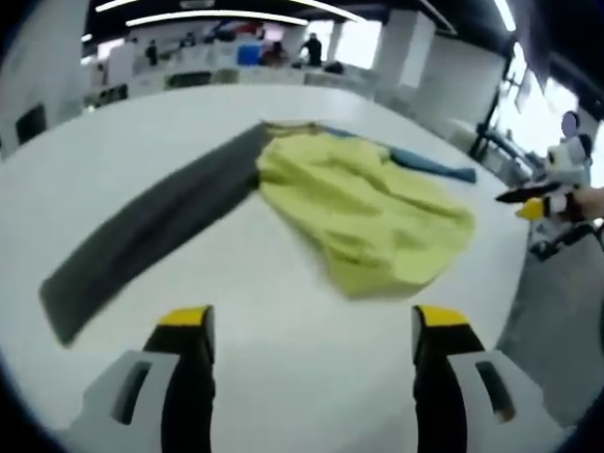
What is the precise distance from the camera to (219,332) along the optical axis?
14.1 centimetres

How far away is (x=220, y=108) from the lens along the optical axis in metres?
0.51

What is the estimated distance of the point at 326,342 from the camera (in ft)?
0.49

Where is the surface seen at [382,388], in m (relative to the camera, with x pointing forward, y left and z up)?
(0.123, -0.057, -0.121)

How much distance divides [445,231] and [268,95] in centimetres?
72.0

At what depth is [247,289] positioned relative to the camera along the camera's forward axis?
17.2 centimetres

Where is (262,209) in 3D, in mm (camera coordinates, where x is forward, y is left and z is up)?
(246, 45, 18)

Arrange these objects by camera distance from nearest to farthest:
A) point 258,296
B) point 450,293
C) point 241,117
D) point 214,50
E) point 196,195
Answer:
point 258,296 → point 450,293 → point 196,195 → point 241,117 → point 214,50

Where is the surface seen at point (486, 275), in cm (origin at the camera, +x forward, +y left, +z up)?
(21.8, -24.9, -7.1)

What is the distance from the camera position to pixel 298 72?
6.755 ft

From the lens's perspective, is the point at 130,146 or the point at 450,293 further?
the point at 130,146

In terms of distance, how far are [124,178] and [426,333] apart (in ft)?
1.24

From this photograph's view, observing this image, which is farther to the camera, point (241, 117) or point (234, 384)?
point (241, 117)

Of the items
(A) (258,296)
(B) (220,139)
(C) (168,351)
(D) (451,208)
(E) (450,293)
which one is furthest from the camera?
(B) (220,139)

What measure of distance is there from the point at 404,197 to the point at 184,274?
0.952 ft

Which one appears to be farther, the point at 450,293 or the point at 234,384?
the point at 450,293

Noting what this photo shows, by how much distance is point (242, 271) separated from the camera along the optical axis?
0.18 metres

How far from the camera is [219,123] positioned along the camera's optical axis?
425mm

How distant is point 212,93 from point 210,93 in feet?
0.04

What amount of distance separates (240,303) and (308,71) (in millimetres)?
2772

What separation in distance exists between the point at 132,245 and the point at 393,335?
0.831ft

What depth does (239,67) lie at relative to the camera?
174.9 centimetres

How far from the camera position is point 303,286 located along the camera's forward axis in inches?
7.19
